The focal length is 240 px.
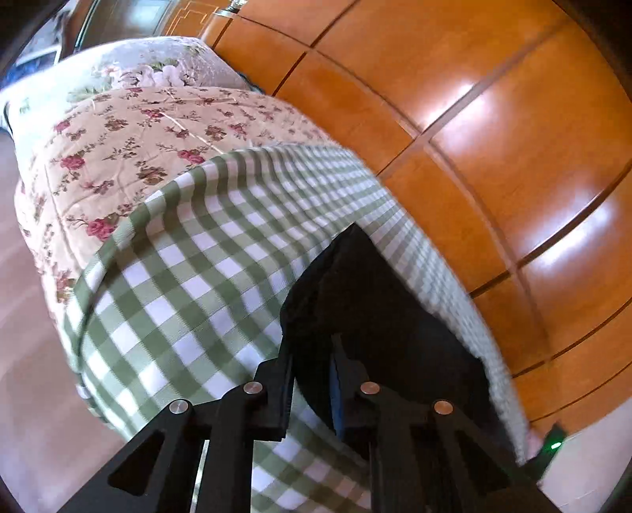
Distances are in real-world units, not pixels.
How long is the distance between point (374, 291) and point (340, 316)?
58 mm

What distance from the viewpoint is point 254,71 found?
0.520 m

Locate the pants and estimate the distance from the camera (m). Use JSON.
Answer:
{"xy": [379, 308], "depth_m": 0.219}

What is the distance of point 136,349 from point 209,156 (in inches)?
7.73

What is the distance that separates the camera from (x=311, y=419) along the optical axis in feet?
0.450

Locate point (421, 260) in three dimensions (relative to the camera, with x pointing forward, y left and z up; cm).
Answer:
(40.2, -19.5, 2.4)

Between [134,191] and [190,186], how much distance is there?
49mm

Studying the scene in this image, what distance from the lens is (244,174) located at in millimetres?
209

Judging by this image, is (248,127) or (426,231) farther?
(426,231)

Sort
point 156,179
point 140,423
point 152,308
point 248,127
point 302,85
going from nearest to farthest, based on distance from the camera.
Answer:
1. point 140,423
2. point 152,308
3. point 156,179
4. point 248,127
5. point 302,85

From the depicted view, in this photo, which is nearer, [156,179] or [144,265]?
[144,265]

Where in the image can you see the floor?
(23, 355)

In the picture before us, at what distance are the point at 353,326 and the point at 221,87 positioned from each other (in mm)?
443

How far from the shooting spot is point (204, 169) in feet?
0.531

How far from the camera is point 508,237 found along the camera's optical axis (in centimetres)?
43.1

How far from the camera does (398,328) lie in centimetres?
22.1

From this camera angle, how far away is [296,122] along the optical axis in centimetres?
41.1

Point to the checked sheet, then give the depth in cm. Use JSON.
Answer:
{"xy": [205, 268], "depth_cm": 14.9}

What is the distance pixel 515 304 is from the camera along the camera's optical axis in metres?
0.475

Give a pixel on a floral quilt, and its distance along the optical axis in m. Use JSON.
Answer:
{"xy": [130, 138], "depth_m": 0.158}

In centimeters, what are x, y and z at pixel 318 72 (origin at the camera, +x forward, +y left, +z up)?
(45.9, -1.8, 51.4)
